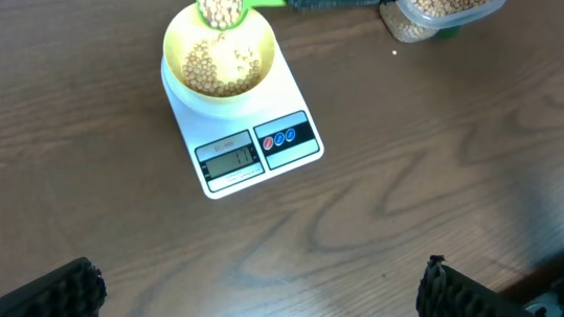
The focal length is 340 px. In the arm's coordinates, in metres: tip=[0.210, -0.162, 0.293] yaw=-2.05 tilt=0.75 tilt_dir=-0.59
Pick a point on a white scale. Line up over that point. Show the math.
White scale: pixel (253, 145)
Spot straight below the gripper: (233, 269)
Offset right in the picture ≈ 0.018 m
Offset up in the picture ≈ 0.139 m
Picture right, in the arm's axes = (cos(yaw), sin(yaw)) = (cos(-2.05), sin(-2.05)) = (-0.461, -0.887)
Picture up, in the arm's axes = (-sin(yaw), cos(yaw)) = (0.887, -0.461)
Move = offset right × picture right + offset up × picture up = 0.018 × (-0.461, -0.887) + 0.139 × (0.887, -0.461) = (0.115, -0.080) m
Target = tip + move = (0.210, -0.162) + (0.115, -0.080) = (0.325, -0.242) m
Length of the move = √(0.115² + (-0.080)²) = 0.140 m
Lined up before the move (within 0.02 m)? 0.140 ≥ 0.02, so no
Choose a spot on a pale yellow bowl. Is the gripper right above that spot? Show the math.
Pale yellow bowl: pixel (188, 31)
Spot straight below the gripper: (233, 269)
Offset right in the picture ≈ -0.062 m
Offset up in the picture ≈ 0.253 m
Picture right, in the arm's axes = (cos(yaw), sin(yaw)) = (cos(-2.05), sin(-2.05)) = (-0.461, -0.887)
Picture up, in the arm's axes = (-sin(yaw), cos(yaw)) = (0.887, -0.461)
Move = offset right × picture right + offset up × picture up = -0.062 × (-0.461, -0.887) + 0.253 × (0.887, -0.461) = (0.253, -0.062) m
Target = tip + move = (0.210, -0.162) + (0.253, -0.062) = (0.463, -0.224) m
Length of the move = √(0.253² + (-0.062)²) = 0.260 m
Lined up (within 0.02 m)? 0.260 ≥ 0.02, so no
